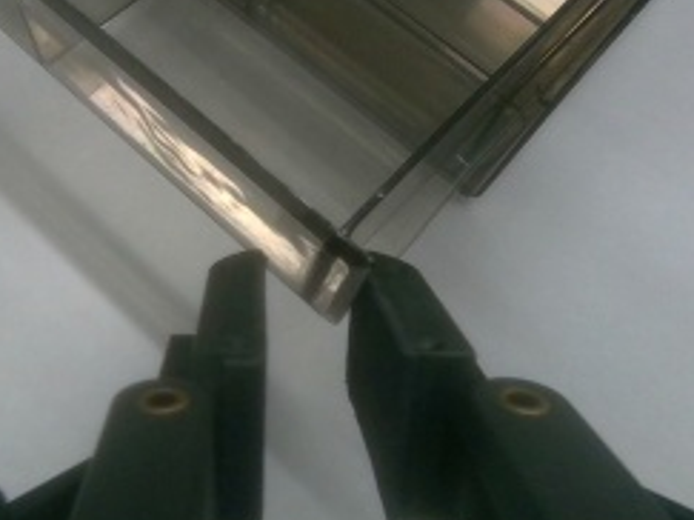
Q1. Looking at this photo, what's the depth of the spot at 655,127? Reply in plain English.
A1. From the lens, the spot at 655,127 is about 19.8 cm away.

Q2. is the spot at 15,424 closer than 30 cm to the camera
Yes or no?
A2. yes

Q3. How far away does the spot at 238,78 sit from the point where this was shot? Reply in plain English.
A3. The depth at the spot at 238,78 is 17.1 cm.

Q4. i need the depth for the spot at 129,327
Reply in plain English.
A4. Seen from the camera, the spot at 129,327 lies at a depth of 13.6 cm.

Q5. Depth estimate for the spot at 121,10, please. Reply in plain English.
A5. Relative to the camera, the spot at 121,10 sits at a depth of 17.1 cm.

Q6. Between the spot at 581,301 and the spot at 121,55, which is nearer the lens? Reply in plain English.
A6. Of the spot at 581,301 and the spot at 121,55, the one nearer the lens is the spot at 121,55.

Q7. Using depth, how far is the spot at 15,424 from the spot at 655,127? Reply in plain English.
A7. Going straight from the spot at 15,424 to the spot at 655,127 covers 19.1 cm.

